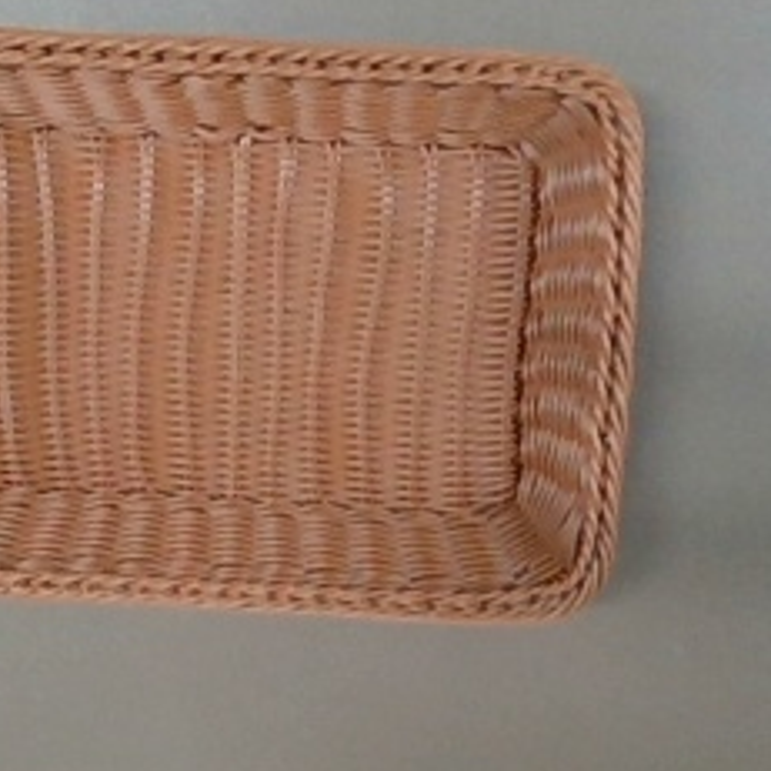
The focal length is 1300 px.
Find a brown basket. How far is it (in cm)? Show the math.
Position in the image: (211, 318)
Opposite edges: (214, 601), (241, 41)
Size in pixels = sqrt((241 - 214)^2 + (601 - 41)^2) = 561 px
Actual size: about 24.3 cm
Depth = focal length * actual size / size in pixels = 1300 * 24.3 / 561 = 56.3 cm
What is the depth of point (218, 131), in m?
0.59
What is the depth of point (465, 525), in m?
0.62
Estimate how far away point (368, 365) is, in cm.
61.6
